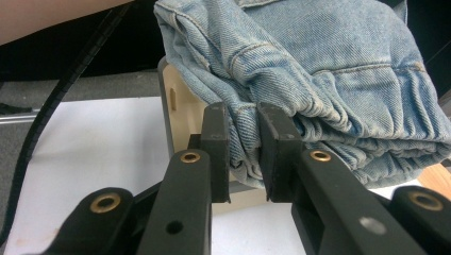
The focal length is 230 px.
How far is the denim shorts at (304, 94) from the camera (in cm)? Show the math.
Actual size ≈ 13.7 cm
Edge pixels: (195, 94), (436, 94)
Size in the image = 436 − 195 = 241 px
Distance from the camera = focal length × actual size ÷ size in the image = 230 × 13.7 ÷ 241 = 13.1 cm
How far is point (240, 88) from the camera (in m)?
0.123
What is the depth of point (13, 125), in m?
1.056
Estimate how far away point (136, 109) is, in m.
0.337
